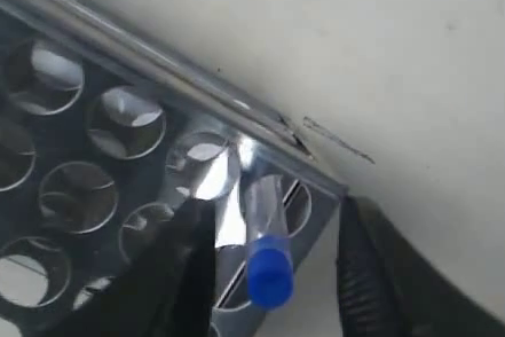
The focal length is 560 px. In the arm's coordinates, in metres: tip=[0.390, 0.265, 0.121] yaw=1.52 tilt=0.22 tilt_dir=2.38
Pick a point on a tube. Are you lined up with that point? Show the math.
Tube: at (267, 252)
Going straight down, the gripper lands at: (251, 156)
Offset right in the picture: about 0.001 m
Offset up in the picture: about -0.017 m
Picture right, in the arm's axes = (cos(yaw), sin(yaw)) = (cos(1.52), sin(1.52)) = (0.051, 0.999)
Picture up, in the arm's axes = (-sin(yaw), cos(yaw)) = (-0.999, 0.051)
Move = offset right * picture right + offset up * picture up = 0.001 * (0.051, 0.999) + (-0.017) * (-0.999, 0.051) = (0.017, 0.000) m
Target = tip + move = (0.390, 0.265) + (0.017, 0.000) = (0.407, 0.265) m
Length of the move = sqrt(0.017^2 + 0.000^2) = 0.017 m
Lined up (within 0.02 m)? 0.017 < 0.02, so yes
